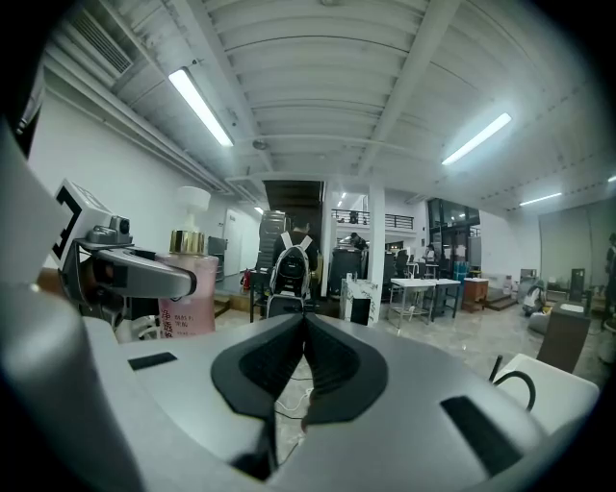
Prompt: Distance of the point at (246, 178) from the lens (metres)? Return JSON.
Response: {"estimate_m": 2.70}

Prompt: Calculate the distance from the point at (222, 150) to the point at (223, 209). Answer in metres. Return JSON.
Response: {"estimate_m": 1.94}

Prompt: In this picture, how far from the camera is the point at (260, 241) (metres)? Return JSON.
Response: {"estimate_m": 2.83}

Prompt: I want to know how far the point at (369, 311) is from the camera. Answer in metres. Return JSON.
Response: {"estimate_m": 1.94}

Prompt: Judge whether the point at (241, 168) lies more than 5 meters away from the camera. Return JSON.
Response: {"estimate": false}

